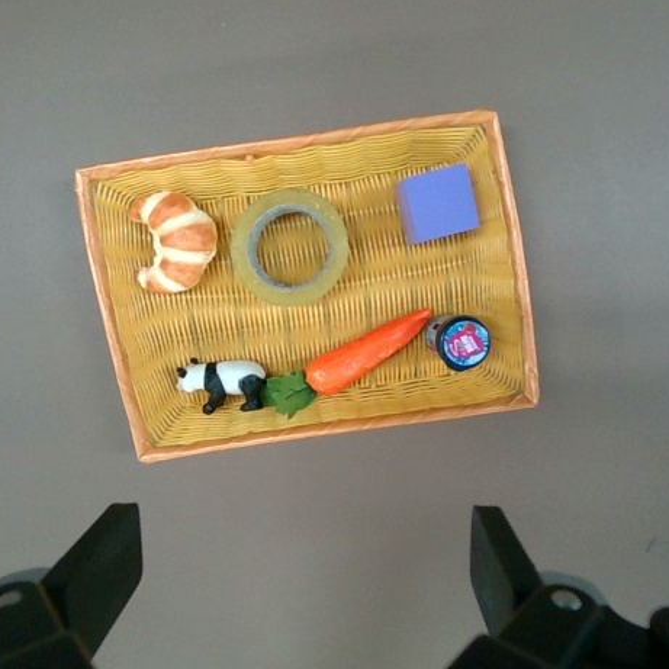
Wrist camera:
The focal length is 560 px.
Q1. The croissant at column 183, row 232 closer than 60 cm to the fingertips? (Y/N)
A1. Y

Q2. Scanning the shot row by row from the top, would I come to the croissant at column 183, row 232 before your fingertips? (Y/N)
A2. Y

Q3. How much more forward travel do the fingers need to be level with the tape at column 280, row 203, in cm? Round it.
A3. Approx. 38 cm

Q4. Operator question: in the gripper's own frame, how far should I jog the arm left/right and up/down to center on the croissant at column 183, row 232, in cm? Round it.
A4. 14 cm to the left, then 12 cm up

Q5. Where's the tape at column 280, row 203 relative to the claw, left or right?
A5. Left

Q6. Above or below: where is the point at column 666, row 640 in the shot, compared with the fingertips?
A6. Below

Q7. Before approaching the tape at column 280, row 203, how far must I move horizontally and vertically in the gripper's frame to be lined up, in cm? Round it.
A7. 5 cm to the left, then 15 cm up

